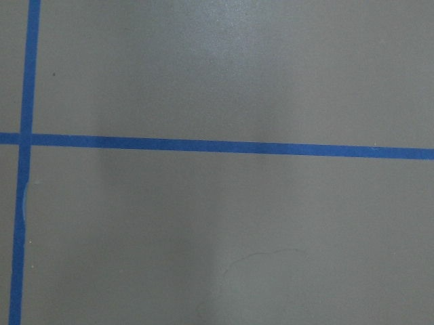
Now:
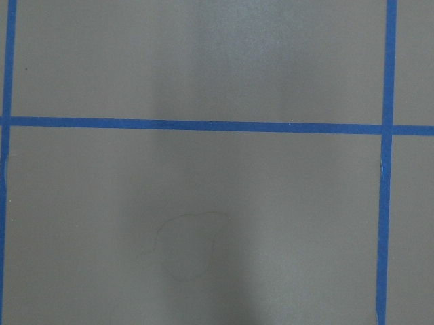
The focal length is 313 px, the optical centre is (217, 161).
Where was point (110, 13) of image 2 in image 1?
[164, 12]
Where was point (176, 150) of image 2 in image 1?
[244, 177]
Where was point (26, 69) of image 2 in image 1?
[53, 74]
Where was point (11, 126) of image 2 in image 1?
[33, 146]
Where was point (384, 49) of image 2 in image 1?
out of view
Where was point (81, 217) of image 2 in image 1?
[125, 259]
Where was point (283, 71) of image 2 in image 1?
[364, 89]
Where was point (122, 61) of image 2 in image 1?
[179, 70]
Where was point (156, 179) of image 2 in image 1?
[221, 211]
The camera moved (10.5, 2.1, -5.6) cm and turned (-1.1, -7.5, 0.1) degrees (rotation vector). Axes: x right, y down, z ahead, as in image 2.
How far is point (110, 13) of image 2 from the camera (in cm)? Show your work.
Same point in image 1: (164, 12)
Lens distortion: small
With the camera's turn undone = (164, 12) rotated by (1.1, 7.5, -0.1) degrees = (205, 7)
Shift in x = 205 - 110 = 95 px
Pixels from centre = 205 - 217 = -12 px
Depth = (focal length × move right - pixels from centre × move ahead) / shift = (313 × 10.5 - (-12) × (-5.6)) / 95 = (3286.5 - 67.2) / 95 = 3219.3 / 95 = 33.9 cm
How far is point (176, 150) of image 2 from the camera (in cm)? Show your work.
Same point in image 1: (244, 177)
Lens distortion: small
With the camera's turn undone = (244, 177) rotated by (1.1, 7.5, -0.1) degrees = (286, 171)
Shift in x = 286 - 176 = 110 px
Pixels from centre = 286 - 217 = 69 px
Depth = (focal length × move right - pixels from centre × move ahead) / shift = (313 × 10.5 - 69 × (-5.6)) / 110 = (3286.5 - (-386.4)) / 110 = 3672.9 / 110 = 33.4 cm
